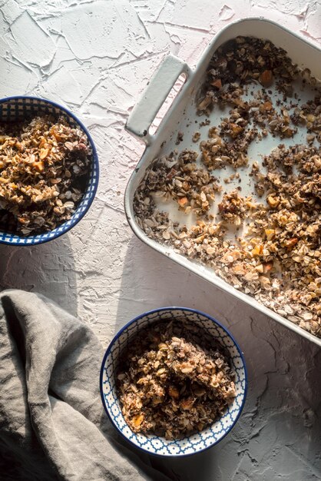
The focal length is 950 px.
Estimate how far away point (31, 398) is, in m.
0.81
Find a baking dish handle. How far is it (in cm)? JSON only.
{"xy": [155, 97], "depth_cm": 79.7}
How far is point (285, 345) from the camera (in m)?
0.85
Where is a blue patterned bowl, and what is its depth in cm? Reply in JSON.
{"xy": [160, 441], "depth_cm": 81.2}
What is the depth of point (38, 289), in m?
0.88
